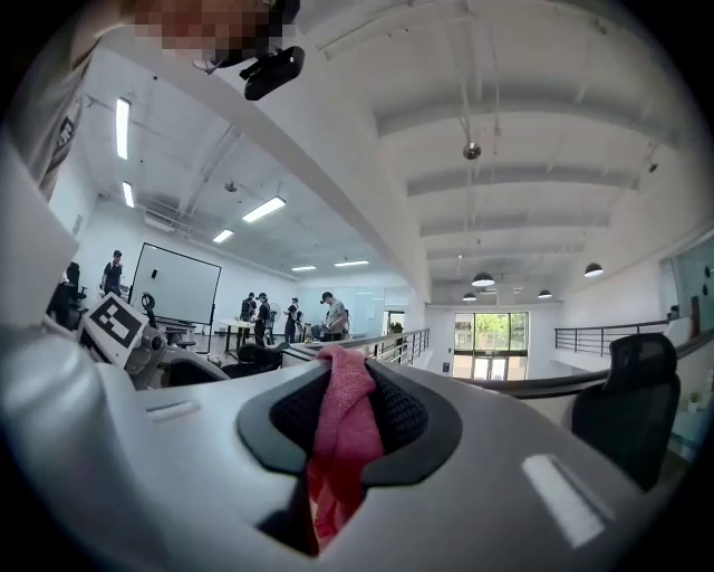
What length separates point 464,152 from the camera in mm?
1310

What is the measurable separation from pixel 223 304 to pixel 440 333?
8267 millimetres

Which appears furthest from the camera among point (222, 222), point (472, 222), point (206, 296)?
point (222, 222)

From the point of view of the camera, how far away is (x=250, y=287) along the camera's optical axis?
5.837 metres

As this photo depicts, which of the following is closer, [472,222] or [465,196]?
[465,196]

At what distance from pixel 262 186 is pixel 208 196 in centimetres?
174.0

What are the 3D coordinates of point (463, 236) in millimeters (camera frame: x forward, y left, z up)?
(4120, -3035, 1192)

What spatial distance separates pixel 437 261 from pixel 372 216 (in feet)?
15.642

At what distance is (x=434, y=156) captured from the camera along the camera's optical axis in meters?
2.277

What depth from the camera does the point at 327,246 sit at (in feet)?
19.466

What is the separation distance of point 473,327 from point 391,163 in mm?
6604

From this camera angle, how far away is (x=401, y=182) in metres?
2.841

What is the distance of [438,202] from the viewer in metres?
3.280

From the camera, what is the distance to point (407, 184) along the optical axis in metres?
3.027

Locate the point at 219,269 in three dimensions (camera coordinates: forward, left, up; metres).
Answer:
(2.190, 2.083, 0.145)

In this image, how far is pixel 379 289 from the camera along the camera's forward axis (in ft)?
18.616

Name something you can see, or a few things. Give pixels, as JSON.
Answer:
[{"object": "cloth", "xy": [339, 436]}]
